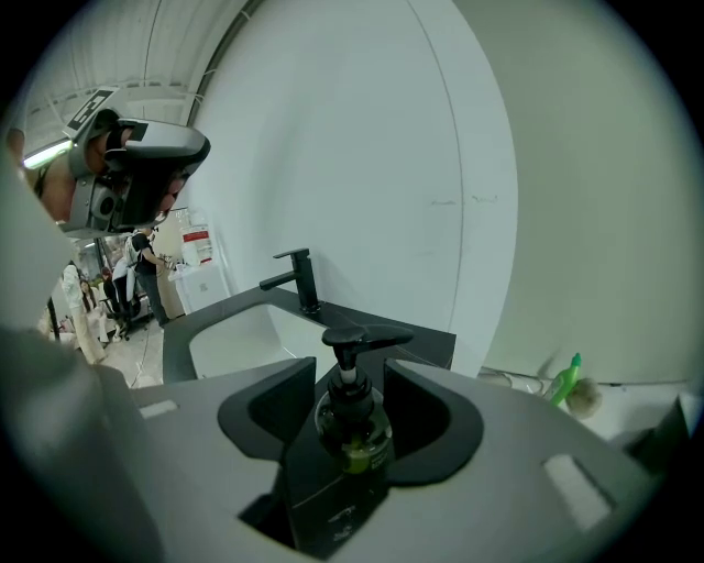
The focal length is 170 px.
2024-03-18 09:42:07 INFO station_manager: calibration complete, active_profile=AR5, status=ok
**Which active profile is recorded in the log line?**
AR5

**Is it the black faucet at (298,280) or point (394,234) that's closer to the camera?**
point (394,234)

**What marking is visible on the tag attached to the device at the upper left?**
The tag bears a black-and-white, blocky square pattern.

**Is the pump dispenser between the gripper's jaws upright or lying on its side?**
The pump dispenser is upright.

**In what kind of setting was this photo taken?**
An indoor space with a sink area

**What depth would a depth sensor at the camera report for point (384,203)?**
32.4cm

